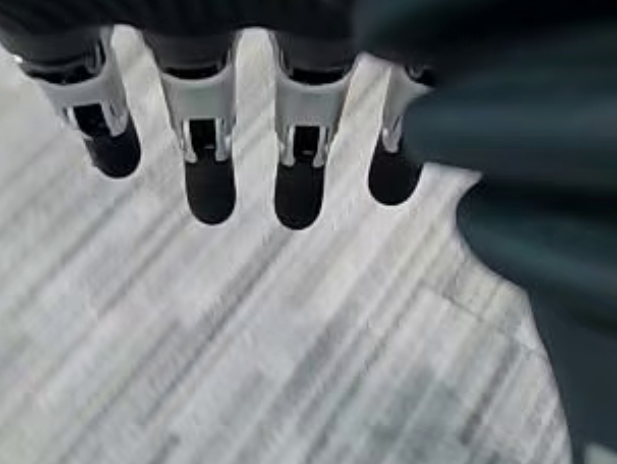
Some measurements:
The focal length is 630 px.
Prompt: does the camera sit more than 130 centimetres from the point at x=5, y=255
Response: no

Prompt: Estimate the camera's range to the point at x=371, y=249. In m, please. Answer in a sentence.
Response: Relative to the camera, the point at x=371, y=249 sits at a depth of 0.623 metres.

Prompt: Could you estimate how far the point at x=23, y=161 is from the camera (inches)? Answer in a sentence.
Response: The range from the camera to the point at x=23, y=161 is 23.6 inches.

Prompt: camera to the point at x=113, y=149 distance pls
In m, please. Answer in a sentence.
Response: The point at x=113, y=149 appears at a camera distance of 0.172 metres.

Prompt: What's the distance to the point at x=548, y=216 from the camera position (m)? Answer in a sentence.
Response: In this image, the depth of the point at x=548, y=216 is roughly 0.067 metres.

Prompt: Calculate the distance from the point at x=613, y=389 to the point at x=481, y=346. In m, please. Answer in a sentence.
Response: The segment joining the point at x=613, y=389 and the point at x=481, y=346 has a length of 0.542 metres.

